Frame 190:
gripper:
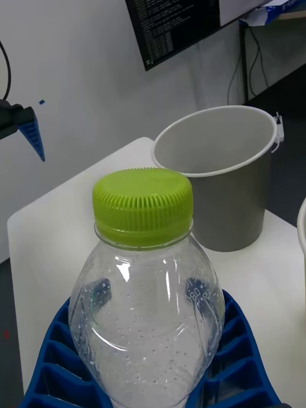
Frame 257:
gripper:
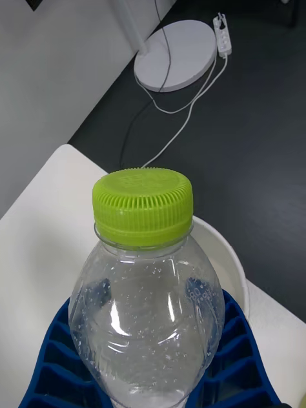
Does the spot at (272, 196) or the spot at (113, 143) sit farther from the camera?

The spot at (113, 143).

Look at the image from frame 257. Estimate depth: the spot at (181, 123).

1.51 metres.

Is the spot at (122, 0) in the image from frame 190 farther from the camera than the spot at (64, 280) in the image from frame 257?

Yes.

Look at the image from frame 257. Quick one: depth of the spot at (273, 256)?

1.10 metres.

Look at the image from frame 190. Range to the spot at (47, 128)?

1.58 metres.

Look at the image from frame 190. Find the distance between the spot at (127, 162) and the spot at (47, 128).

0.95 metres.

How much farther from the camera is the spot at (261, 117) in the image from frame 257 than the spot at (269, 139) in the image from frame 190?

0.93 metres.

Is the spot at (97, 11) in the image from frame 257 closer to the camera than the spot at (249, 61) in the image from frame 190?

Yes.

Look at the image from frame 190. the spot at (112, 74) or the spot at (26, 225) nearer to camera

The spot at (26, 225).

